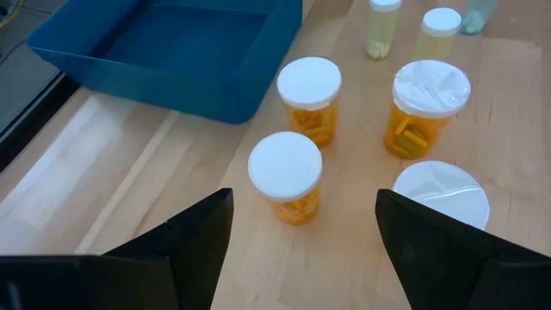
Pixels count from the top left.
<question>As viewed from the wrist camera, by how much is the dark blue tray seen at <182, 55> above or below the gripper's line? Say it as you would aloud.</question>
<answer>Up: two inches</answer>
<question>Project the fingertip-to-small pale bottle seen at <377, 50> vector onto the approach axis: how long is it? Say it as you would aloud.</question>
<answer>Eight inches</answer>
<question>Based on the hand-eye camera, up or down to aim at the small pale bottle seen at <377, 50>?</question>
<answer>Up</answer>
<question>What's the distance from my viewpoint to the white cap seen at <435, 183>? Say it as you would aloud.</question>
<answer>Six inches</answer>
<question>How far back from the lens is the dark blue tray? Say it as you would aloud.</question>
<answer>Thirteen inches</answer>
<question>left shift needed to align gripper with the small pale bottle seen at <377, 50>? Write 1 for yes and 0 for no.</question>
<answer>0</answer>
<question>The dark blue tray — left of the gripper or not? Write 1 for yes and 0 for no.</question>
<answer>1</answer>
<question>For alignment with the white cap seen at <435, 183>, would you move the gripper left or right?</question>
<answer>Right</answer>
